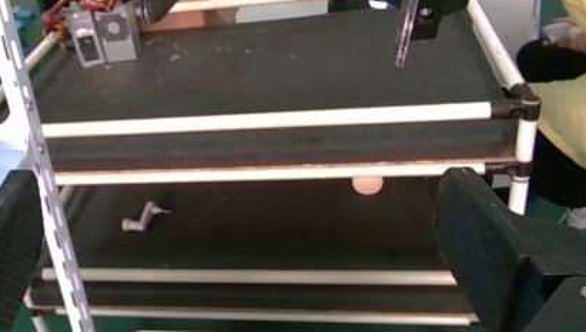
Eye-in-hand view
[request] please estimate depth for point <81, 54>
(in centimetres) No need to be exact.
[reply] Approx. 151 centimeters.
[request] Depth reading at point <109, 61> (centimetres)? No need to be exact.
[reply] Approx. 155 centimeters.
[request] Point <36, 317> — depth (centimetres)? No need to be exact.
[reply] Approx. 141 centimeters.
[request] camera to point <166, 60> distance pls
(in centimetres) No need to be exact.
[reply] Approx. 153 centimeters.
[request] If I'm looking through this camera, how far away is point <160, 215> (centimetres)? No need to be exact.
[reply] Approx. 157 centimeters.
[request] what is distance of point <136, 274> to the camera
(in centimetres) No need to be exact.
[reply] Approx. 139 centimeters.
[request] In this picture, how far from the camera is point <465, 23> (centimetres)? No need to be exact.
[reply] Approx. 150 centimeters.
